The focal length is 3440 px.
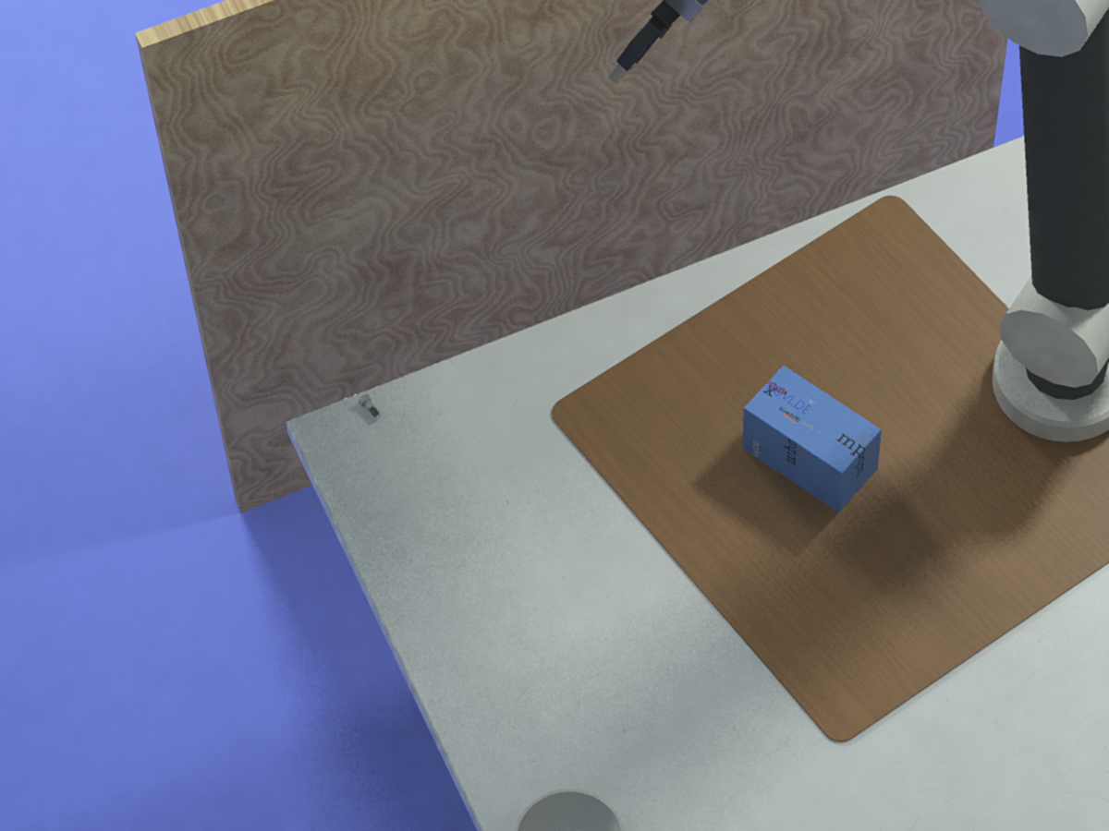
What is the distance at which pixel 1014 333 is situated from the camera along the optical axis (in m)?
3.299

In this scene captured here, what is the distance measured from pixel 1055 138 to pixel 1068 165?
3.9cm

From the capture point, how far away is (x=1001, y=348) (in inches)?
134.38

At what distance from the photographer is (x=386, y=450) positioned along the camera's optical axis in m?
3.416

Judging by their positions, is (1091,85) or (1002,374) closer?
(1091,85)

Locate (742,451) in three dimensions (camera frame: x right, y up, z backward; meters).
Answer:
(0.186, -0.036, -3.400)

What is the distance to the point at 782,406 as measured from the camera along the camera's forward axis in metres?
3.338

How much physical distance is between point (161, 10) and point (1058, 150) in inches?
68.84

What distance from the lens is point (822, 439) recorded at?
10.884 ft

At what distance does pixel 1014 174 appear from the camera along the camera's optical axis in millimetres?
3570

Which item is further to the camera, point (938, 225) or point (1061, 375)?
point (938, 225)

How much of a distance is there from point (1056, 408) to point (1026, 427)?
0.037 meters

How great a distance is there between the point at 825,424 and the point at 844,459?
43 millimetres

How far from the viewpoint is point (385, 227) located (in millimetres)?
3745

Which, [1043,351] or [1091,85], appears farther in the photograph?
[1043,351]

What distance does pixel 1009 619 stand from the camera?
3.292 metres

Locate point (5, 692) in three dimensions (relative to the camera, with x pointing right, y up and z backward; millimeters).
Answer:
(-634, -319, -3972)
